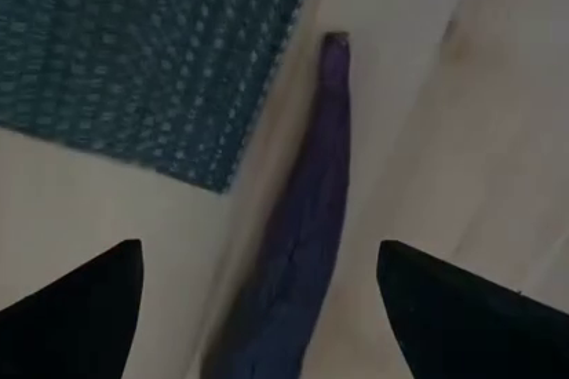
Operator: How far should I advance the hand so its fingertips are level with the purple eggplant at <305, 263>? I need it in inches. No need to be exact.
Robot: 2 in in the pointing direction.
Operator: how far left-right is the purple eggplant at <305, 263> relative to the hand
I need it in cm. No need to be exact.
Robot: From here, 2 cm right.
